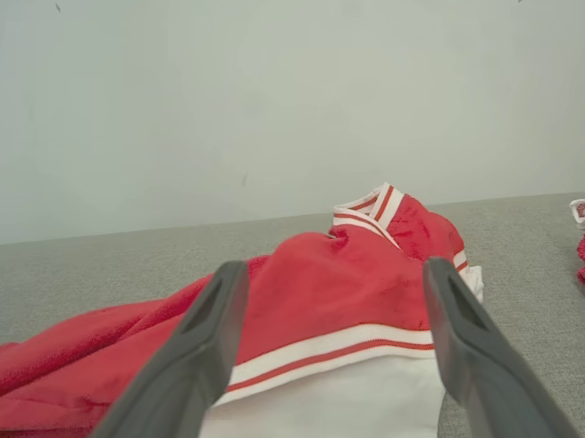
Prompt: Please tell me whether pixel (0, 409) or pixel (495, 197) is farther from the camera.
(A) pixel (0, 409)
(B) pixel (495, 197)
Response: (B)

Prompt: Find the depth of pixel (417, 69).
(A) 31.5 cm
(B) 103.0 cm
(C) 56.9 cm
(D) 17.4 cm
Response: (C)

Prompt: Based on this photo, what's the distance between pixel (0, 409) and pixel (297, 286)?
(A) 9.5 cm
(B) 14.5 cm
Response: (B)

Prompt: How much greater is the camera distance to pixel (31, 175) than to pixel (297, 286)?
(A) 45.4 cm
(B) 92.8 cm
(C) 22.2 cm
Response: (A)

